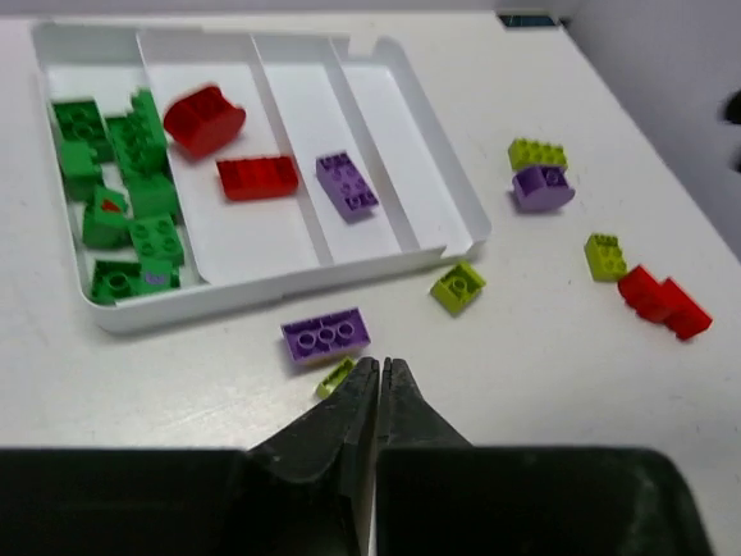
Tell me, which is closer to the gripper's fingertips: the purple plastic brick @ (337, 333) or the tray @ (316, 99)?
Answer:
purple plastic brick
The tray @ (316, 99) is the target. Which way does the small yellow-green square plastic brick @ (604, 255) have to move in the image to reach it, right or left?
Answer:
left
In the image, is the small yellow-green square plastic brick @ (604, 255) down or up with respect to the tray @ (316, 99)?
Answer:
down
